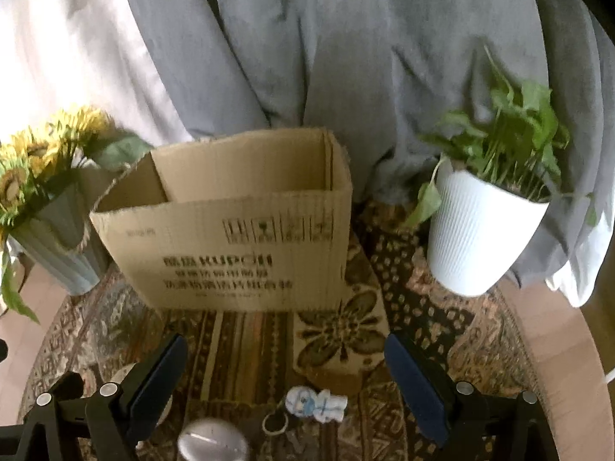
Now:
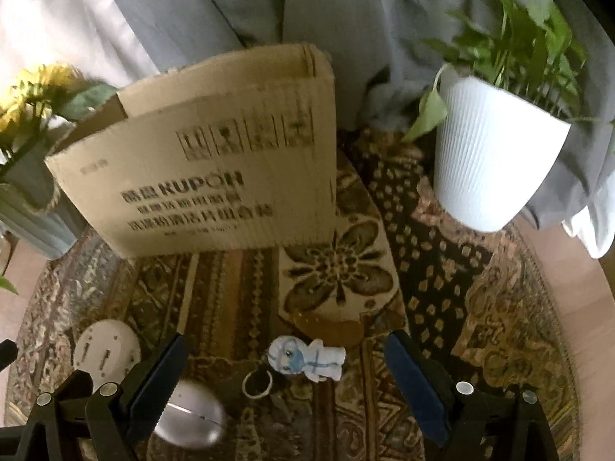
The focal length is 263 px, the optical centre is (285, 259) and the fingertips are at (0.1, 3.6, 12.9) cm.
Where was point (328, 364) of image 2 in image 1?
[333, 408]
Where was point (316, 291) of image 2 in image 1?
[324, 350]
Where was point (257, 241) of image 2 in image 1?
[276, 307]
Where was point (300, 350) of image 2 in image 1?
[312, 398]
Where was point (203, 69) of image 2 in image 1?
[233, 143]
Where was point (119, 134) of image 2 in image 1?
[170, 212]
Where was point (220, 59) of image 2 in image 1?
[248, 136]
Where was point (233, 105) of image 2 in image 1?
[272, 207]
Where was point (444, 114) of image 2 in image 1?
[438, 204]
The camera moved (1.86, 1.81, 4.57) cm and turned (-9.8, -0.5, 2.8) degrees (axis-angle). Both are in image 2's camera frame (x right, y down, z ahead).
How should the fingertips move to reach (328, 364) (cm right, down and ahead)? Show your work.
Match in image 1: (333, 408)
Lens distortion: too large to triangulate
Estimated depth ≈ 15.9 cm
Right of the camera ≈ 2.8 cm
Down from the camera ≈ 6.7 cm
From the fingertips = (right, down, depth) − fingertips = (2.8, 6.7, 15.9) − (0.1, 3.6, 12.9) = (2.7, 3.1, 3.0) cm
Would the fingertips close on that exact spot? no
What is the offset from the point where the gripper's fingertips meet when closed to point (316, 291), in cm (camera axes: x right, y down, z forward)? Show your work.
Match in image 1: (324, 350)
Lens distortion: too large to triangulate
Estimated depth ≈ 20.9 cm
Right of the camera = (x − centre x) × depth ÷ focal length = (316 − 285) × 20.9 ÷ 263 = 2.5 cm
Down from the camera = (y − centre y) × depth ÷ focal length = (291 − 259) × 20.9 ÷ 263 = 2.5 cm
From the fingertips = (right, down, depth) − fingertips = (2.5, 2.5, 20.9) − (0.1, 3.6, 12.9) = (2.4, -1.1, 8.0) cm
Would the fingertips close on that exact spot? no
